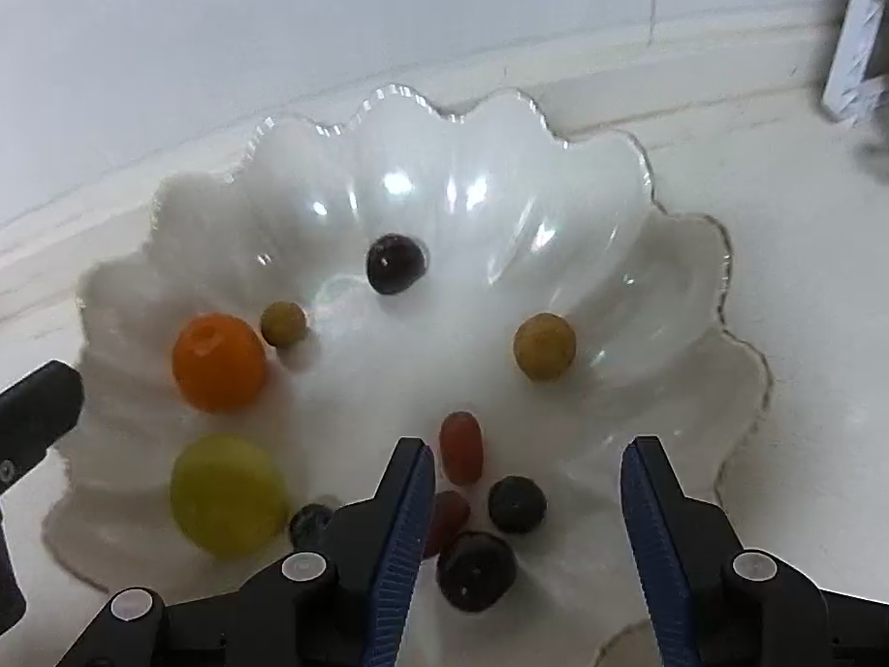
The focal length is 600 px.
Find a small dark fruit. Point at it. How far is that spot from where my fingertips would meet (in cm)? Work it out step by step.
Where the fingertips would meet: pixel (531, 456), depth ≈ 12.9 cm
Small dark fruit: pixel (397, 258), depth ≈ 27.6 cm
Ahead = object depth - fingertip depth = 27.6 - 12.9 = 14.7 cm
Right of the fingertips ≈ -6.1 cm
Down from the fingertips ≈ -5.2 cm
Distance = √(ahead² + right² + down²) = √(14.7² + (-6.1)² + (-5.2)²) = 16.7 cm
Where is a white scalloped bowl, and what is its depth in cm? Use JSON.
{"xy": [526, 223], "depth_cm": 28.2}
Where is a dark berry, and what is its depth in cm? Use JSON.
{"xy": [478, 568], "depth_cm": 18.7}
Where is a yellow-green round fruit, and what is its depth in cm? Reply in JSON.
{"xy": [230, 503], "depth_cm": 18.9}
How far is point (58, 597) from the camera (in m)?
0.197
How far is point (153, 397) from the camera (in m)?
0.235
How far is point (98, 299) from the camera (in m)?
0.224
